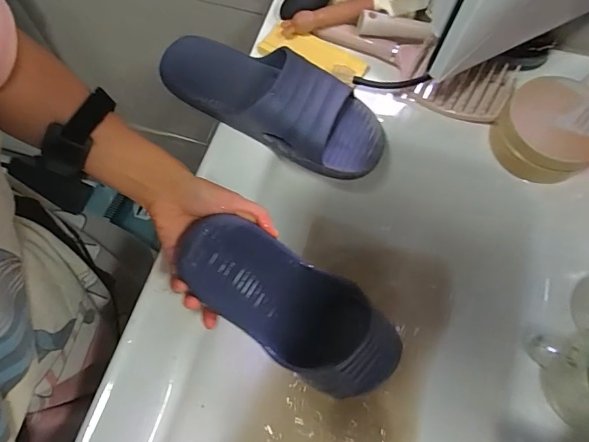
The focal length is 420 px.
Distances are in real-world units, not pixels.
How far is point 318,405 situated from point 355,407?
0.04 m

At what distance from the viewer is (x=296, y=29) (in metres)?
0.54

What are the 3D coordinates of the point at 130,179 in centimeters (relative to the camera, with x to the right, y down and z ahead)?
(-15.0, -3.8, 36.6)

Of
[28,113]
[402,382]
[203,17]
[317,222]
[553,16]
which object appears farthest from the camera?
[203,17]

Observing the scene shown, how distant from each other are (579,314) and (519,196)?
0.18 meters

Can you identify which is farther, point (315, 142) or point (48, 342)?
point (315, 142)

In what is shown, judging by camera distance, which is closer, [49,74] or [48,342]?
[49,74]

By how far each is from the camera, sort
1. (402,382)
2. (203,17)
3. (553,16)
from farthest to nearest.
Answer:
1. (203,17)
2. (402,382)
3. (553,16)

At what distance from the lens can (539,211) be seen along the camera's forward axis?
54.2 centimetres

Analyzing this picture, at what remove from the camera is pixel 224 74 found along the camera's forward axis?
1.630 feet

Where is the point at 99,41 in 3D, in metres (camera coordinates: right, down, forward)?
(-0.360, -0.329, 0.734)

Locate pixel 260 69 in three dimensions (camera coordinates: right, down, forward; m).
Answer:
(-0.042, -0.184, 0.502)

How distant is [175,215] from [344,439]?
12.88 inches

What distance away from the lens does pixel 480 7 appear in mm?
369

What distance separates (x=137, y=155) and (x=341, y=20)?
31.6 centimetres

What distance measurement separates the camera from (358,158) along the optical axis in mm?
480

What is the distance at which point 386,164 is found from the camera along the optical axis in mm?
556

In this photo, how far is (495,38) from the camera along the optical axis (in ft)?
1.39

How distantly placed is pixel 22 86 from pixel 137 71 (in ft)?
1.62

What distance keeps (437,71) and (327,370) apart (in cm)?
31.6

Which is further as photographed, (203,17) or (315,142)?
(203,17)

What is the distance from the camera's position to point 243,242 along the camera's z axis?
0.38 m

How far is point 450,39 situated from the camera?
15.88 inches
